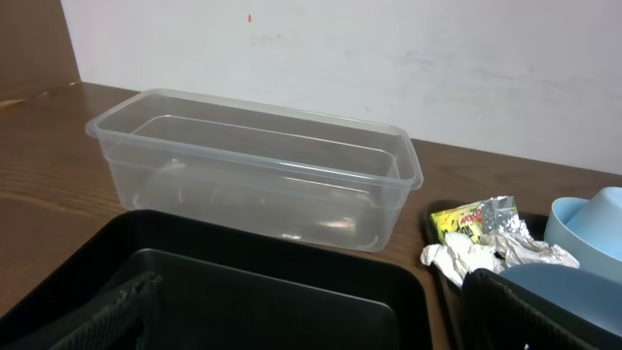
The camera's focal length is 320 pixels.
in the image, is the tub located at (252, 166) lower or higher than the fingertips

higher

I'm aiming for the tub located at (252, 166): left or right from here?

left

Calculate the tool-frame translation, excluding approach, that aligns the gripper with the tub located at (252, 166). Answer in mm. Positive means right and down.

[-59, 54]

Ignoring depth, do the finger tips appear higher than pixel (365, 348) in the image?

yes

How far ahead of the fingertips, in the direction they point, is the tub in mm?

206

